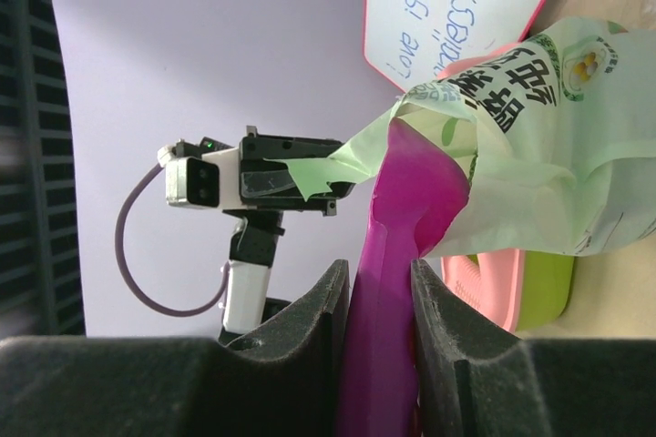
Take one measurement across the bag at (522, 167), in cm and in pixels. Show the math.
Real size: about 11.4 cm
Edges: (522, 43), (522, 248)
Size in pixels = 248 - 43 = 205 px
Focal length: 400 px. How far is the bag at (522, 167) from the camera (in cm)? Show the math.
Distance = focal length * real size / size in pixels = 400 * 11.4 / 205 = 22.2 cm
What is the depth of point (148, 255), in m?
0.963
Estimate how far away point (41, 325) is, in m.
2.273
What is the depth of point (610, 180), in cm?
20.5
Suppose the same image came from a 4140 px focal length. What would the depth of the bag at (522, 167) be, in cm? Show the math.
Distance = focal length * real size / size in pixels = 4140 * 11.4 / 205 = 230.2 cm
